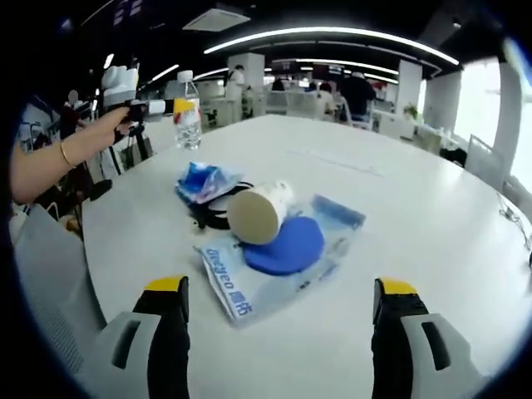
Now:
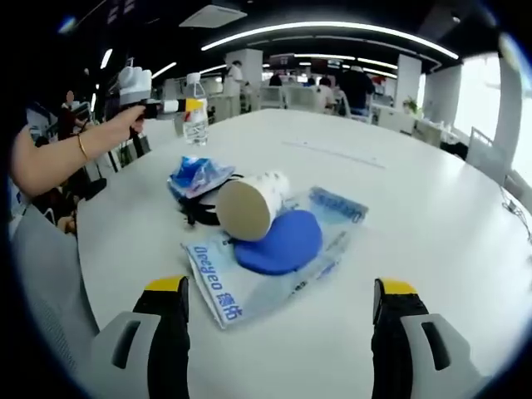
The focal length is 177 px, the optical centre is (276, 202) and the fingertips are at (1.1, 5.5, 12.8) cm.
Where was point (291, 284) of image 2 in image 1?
[296, 284]
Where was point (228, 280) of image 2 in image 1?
[238, 280]
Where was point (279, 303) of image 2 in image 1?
[286, 302]
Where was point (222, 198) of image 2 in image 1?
[233, 205]
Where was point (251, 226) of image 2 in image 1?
[261, 231]
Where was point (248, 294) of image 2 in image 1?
[257, 293]
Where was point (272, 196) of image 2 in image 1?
[280, 205]
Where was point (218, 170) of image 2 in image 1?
[227, 178]
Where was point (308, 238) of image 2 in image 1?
[311, 243]
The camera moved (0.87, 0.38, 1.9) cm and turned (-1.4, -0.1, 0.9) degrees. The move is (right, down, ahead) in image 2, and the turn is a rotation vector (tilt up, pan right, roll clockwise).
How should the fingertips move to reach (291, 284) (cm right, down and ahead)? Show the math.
Match in image 1: (296, 284)
Lens distortion: small
Corrected for the turn = (296, 284) rotated by (1.4, 0.1, -0.9) degrees = (297, 278)
Shift in x = 297 − 291 = 6 px, too small to triangulate
Depth ≈ 15.4 cm
Right of the camera ≈ 1.4 cm
Down from the camera ≈ 7.8 cm
Offset = (right, down, depth) − fingertips = (1.4, 7.8, 15.4) − (1.1, 5.5, 12.8) = (0.3, 2.3, 2.6) cm
Between the fingers? no
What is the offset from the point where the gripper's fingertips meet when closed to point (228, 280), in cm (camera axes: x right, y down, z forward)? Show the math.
Match in image 1: (238, 280)
Lens distortion: too large to triangulate
Depth ≈ 16.1 cm
Right of the camera ≈ -4.9 cm
Down from the camera ≈ 7.9 cm
Offset = (right, down, depth) − fingertips = (-4.9, 7.9, 16.1) − (1.1, 5.5, 12.8) = (-6.0, 2.4, 3.3) cm
Between the fingers? no
